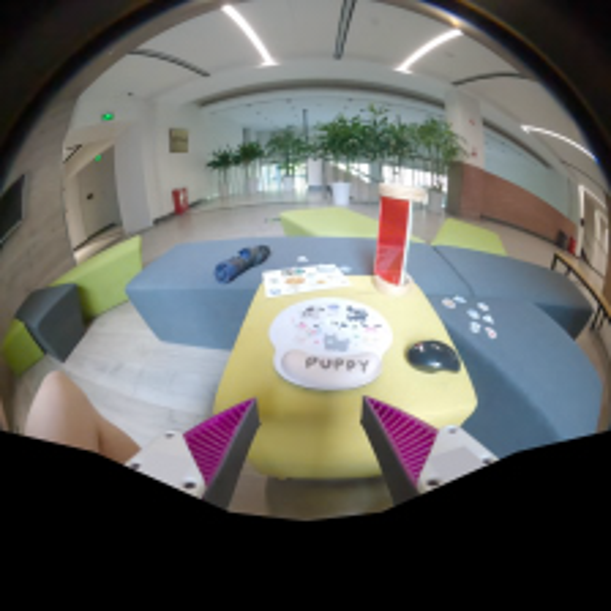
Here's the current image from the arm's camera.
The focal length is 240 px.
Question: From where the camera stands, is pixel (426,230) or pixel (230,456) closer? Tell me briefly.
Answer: Pixel (230,456), I think.

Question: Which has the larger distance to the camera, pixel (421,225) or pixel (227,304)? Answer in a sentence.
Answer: Pixel (421,225) is further.

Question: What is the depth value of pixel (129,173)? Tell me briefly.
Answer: Roughly 318 centimetres from the viewpoint.

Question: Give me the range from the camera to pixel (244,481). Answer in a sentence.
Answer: The camera is 51 centimetres from pixel (244,481).

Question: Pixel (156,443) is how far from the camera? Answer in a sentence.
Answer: The depth is 8 centimetres.

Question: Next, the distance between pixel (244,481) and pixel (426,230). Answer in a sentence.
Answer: It comes to 308 centimetres.

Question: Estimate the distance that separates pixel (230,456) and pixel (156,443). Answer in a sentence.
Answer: It comes to 4 centimetres.

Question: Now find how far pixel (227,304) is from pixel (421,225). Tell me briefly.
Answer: 300 centimetres or so.

